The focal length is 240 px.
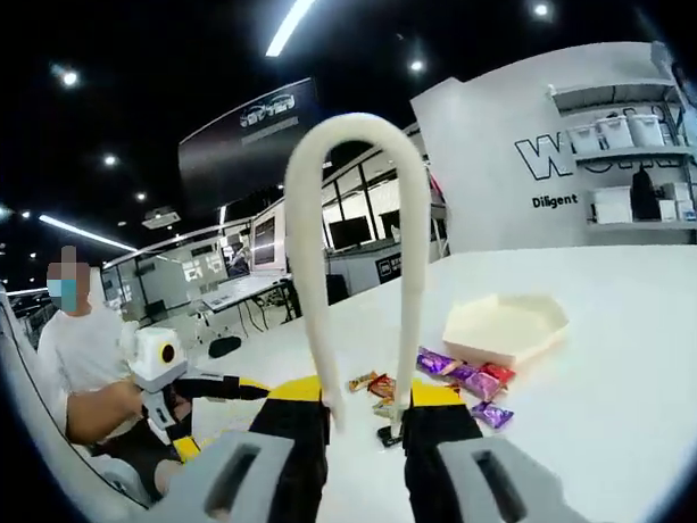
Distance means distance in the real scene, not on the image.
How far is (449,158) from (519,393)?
2966 mm

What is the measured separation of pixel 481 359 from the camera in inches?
9.88

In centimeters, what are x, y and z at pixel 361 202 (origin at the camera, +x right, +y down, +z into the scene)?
(25.7, -123.9, 495.6)

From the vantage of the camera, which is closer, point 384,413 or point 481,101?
point 384,413

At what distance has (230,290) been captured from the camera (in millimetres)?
736

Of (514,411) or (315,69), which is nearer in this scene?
(514,411)

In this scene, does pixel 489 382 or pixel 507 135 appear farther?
pixel 507 135

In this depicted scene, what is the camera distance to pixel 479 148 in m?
2.288

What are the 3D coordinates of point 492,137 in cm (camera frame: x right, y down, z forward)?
(165.1, -148.4, 214.5)

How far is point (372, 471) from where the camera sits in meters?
0.151

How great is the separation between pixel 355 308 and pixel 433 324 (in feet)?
0.911

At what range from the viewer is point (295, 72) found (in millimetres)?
1939

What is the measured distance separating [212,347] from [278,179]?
1.730 feet

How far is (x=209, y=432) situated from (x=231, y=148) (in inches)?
31.87

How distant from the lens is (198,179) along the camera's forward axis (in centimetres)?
72.8

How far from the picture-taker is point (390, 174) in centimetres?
429.8

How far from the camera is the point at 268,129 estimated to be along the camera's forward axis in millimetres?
669

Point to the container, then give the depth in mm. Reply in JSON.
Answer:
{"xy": [505, 325], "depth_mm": 324}
